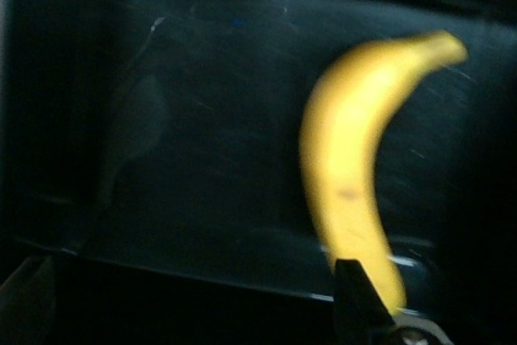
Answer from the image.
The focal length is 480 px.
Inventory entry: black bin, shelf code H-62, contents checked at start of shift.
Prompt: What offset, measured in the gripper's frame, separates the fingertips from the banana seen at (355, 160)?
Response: 3.5 in right, then 0.8 in up, then 4.7 in forward.

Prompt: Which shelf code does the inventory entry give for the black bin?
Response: The entry gives the shelf code as H-62.

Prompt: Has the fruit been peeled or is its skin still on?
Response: Skin still on

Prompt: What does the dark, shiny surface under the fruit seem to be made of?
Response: It looks like black plastic, though it could be another smooth material.

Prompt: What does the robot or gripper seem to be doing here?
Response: Probably picking up or placing a banana

